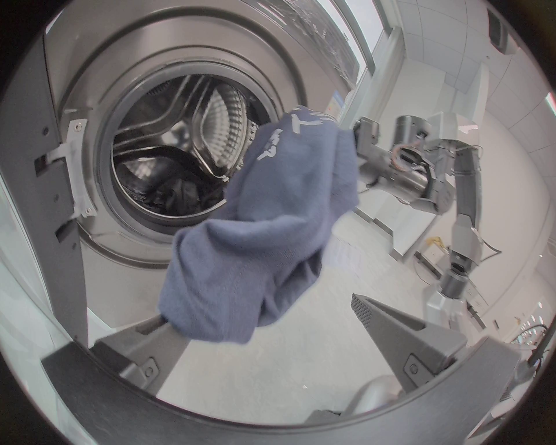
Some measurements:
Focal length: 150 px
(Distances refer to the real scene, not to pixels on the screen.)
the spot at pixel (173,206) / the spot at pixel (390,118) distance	273.7 cm
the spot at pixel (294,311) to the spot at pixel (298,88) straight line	70.9 cm
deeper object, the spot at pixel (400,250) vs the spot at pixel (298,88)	the spot at pixel (400,250)
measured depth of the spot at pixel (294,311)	56.7 cm
